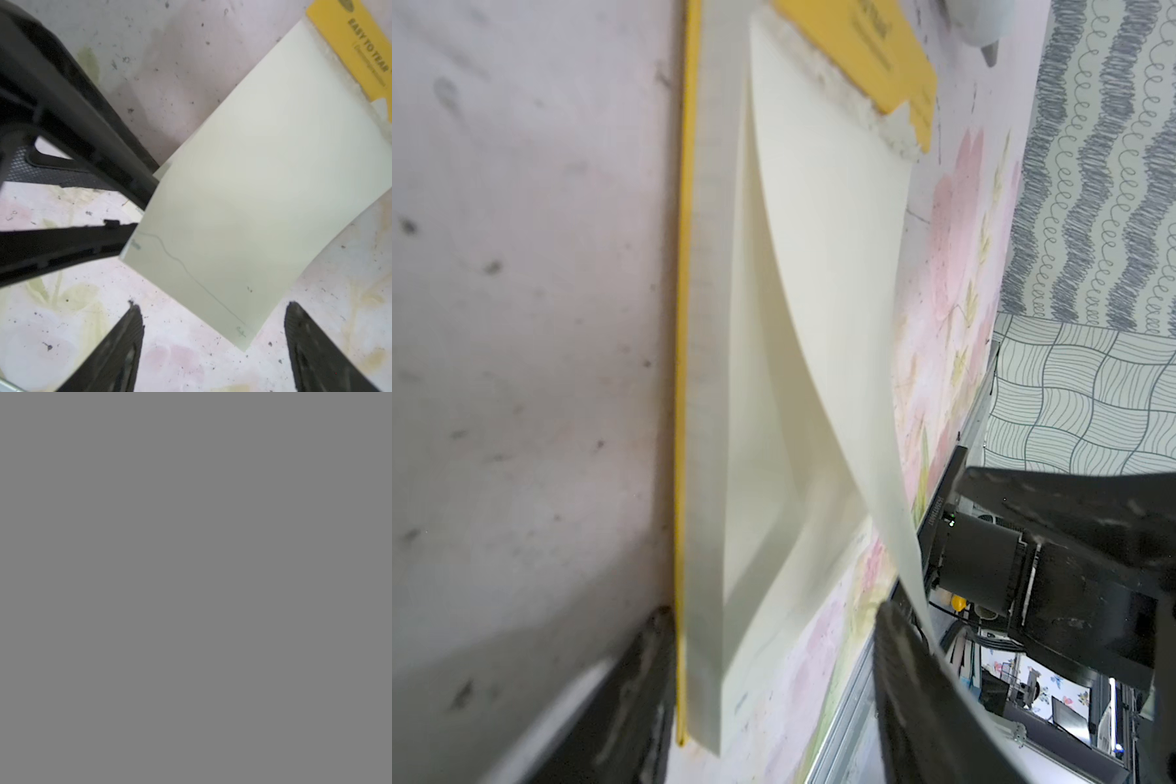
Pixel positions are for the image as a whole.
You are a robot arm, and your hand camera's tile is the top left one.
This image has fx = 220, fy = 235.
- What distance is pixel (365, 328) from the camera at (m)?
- Roughly 0.135 metres.
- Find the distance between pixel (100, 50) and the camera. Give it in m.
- Roughly 0.126 metres.
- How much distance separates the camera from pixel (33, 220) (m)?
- Roughly 0.152 metres.
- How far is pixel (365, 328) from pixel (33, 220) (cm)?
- Roughly 22.5 centimetres.
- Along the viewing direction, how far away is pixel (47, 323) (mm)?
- Roughly 166 millimetres.
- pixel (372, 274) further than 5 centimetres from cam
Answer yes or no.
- Yes.
